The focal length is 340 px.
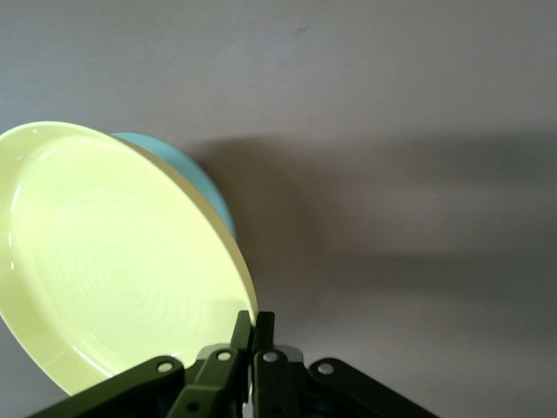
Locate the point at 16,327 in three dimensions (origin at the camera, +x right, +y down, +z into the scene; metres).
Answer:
(-0.163, 0.073, 0.207)

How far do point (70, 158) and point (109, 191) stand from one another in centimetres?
2.6

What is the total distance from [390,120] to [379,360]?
0.193 meters

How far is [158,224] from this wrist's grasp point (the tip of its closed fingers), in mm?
72

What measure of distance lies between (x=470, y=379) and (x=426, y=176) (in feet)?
0.546

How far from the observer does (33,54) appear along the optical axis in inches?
10.97

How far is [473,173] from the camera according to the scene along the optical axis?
0.217 m

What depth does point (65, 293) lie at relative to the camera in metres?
0.206

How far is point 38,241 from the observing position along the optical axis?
0.644ft

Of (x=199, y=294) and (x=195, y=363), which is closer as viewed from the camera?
(x=195, y=363)

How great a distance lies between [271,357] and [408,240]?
160 mm

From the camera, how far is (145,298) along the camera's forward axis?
188 millimetres

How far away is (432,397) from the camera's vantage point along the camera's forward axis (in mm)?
274

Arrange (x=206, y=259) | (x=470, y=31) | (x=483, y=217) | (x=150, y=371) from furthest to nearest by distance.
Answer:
(x=483, y=217)
(x=470, y=31)
(x=206, y=259)
(x=150, y=371)

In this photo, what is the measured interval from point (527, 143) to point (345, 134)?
111 millimetres

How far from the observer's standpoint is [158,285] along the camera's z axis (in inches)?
7.14

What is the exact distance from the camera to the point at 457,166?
0.718 feet

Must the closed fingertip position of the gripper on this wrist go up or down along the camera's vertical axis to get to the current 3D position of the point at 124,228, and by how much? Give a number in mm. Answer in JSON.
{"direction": "up", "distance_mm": 50}

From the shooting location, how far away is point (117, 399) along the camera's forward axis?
9.6 centimetres

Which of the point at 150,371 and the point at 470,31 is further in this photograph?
the point at 470,31

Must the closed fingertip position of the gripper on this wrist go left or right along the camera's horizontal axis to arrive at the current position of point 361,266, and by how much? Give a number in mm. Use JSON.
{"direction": "right", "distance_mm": 72}

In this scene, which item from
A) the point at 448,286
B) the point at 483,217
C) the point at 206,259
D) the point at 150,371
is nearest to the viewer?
the point at 150,371

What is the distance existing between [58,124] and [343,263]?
201 mm

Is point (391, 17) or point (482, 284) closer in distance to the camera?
point (391, 17)

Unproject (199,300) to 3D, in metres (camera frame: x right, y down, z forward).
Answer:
(-0.042, 0.047, 0.175)

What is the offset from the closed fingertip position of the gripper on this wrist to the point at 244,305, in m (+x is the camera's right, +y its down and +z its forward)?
(-0.007, -0.013, 0.000)

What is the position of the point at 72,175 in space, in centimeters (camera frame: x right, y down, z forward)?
(-10.6, -1.8, 17.1)
